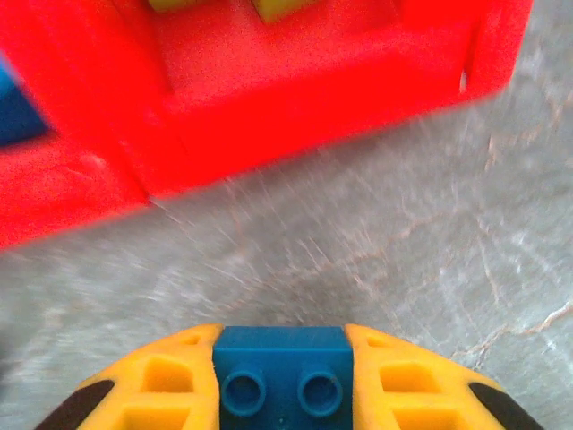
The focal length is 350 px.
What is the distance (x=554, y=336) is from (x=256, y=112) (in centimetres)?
13.9

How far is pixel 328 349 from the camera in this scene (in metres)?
0.072

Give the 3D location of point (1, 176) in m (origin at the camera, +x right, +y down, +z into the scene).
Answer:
(-0.078, -0.010, 0.094)

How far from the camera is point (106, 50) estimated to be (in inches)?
3.09

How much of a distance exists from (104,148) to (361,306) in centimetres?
10.3

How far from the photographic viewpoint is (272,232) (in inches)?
5.43

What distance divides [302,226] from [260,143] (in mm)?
44

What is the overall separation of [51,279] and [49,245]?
0.013 metres

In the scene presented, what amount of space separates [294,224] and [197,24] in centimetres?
9.1

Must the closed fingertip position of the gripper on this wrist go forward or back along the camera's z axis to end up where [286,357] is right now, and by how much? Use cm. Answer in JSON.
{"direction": "back", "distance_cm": 2.2}

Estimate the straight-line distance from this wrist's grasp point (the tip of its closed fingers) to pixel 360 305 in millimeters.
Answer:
49

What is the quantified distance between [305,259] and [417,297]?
0.046m

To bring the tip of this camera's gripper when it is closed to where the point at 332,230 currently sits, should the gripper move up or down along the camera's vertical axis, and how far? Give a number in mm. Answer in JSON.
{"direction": "up", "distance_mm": 28}

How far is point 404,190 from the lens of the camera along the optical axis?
5.50 inches

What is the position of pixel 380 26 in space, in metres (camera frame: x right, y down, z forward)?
(0.038, -0.077, 0.145)

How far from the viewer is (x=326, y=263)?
0.448 ft

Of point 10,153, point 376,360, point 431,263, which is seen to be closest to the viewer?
point 376,360

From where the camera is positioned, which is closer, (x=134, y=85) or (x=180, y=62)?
(x=134, y=85)

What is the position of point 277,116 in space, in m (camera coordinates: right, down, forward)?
(-0.004, -0.027, 0.101)

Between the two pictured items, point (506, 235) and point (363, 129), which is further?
point (506, 235)

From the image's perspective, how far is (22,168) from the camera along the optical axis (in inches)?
3.69

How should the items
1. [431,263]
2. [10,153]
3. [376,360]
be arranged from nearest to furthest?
[376,360] < [10,153] < [431,263]

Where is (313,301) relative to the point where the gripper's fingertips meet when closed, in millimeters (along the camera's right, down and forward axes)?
(9, -1, 42)

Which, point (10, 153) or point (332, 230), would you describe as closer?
point (10, 153)

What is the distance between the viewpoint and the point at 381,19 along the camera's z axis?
14.5cm

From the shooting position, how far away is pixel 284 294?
13.5 centimetres

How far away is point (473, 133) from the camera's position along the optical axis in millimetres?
142
